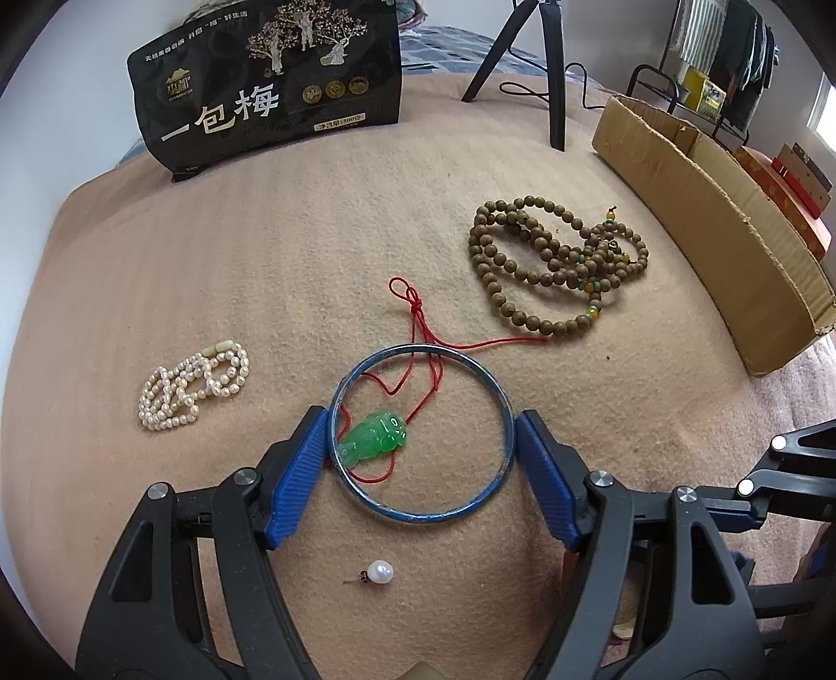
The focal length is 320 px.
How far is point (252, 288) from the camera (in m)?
0.150
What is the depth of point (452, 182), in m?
0.198
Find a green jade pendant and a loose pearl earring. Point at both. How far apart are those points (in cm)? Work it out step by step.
Green jade pendant: at (372, 439), depth ≈ 11.3 cm
Loose pearl earring: at (378, 571), depth ≈ 8.6 cm
Gap in the image plane ≈ 4.1 cm
Depth gap = 11.3 - 8.6 = 2.7 cm
Straight-line distance = sqrt(gap in the image plane^2 + depth gap^2) = sqrt(4.1^2 + 2.7^2) = 4.9 cm
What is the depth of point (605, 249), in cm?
15.1
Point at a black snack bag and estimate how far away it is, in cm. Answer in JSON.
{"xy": [265, 89], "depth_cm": 18.8}
